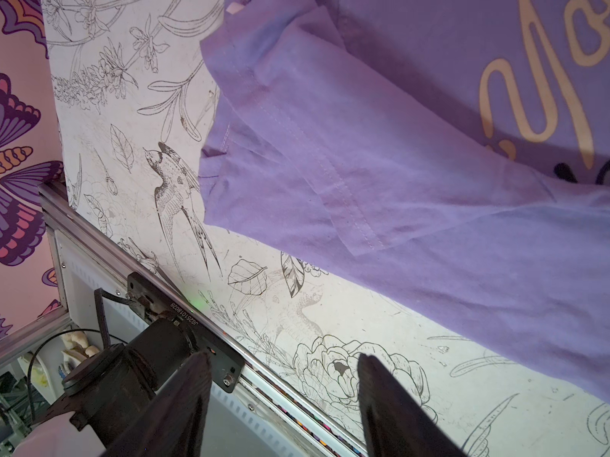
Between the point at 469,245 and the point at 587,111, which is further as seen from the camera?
the point at 469,245

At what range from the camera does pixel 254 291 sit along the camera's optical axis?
0.265m

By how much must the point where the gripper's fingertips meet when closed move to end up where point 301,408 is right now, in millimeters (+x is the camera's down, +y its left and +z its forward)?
(147, -2, 207)

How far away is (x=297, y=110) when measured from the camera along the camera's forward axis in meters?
0.169

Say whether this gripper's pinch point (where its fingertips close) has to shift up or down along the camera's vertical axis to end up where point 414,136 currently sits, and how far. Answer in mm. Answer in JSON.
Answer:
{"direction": "up", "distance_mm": 98}

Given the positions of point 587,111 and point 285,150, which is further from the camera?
point 285,150

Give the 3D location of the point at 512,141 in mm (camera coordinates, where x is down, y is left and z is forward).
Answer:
(-44, -109, 145)

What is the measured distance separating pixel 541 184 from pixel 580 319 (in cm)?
8.4

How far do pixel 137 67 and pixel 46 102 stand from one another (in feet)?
0.801

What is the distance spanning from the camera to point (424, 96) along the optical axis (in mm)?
151

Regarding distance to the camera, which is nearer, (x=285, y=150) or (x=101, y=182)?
(x=285, y=150)

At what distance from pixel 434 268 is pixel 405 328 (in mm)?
58

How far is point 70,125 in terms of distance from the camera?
0.945 feet

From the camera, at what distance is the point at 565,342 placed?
0.564ft

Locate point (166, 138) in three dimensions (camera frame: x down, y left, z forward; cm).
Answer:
(-8.2, 13.6, 23.7)

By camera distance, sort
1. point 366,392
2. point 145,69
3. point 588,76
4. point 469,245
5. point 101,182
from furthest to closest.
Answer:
point 101,182 → point 145,69 → point 469,245 → point 588,76 → point 366,392

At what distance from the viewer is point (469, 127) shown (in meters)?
0.149

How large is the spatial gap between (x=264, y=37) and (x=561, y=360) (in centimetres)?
26.6

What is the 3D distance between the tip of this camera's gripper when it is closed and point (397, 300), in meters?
0.131

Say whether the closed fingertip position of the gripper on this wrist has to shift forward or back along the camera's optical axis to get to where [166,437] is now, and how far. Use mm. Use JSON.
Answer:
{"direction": "back", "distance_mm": 37}

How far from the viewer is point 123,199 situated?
297mm

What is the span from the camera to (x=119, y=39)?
0.217 m

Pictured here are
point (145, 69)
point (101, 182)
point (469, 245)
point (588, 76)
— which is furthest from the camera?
point (101, 182)

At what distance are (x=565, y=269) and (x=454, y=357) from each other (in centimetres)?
9.1

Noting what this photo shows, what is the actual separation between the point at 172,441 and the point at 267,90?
0.174 m

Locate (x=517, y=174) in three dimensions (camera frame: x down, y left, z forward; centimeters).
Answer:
(-2.6, -10.8, 14.0)

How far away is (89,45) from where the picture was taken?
0.232 m
